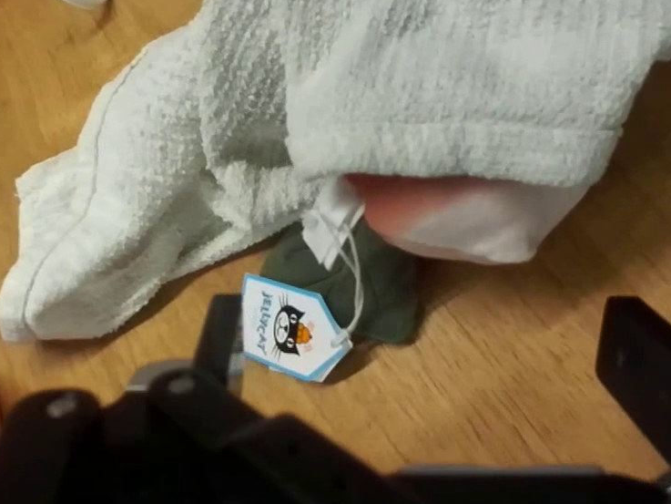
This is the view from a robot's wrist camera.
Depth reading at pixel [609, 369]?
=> 16.0 cm
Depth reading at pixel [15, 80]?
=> 36.7 cm
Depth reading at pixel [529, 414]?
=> 22.4 cm
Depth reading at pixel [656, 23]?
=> 16.2 cm
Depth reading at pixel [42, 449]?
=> 9.6 cm
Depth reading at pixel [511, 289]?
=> 23.6 cm
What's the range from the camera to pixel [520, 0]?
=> 17.7 cm
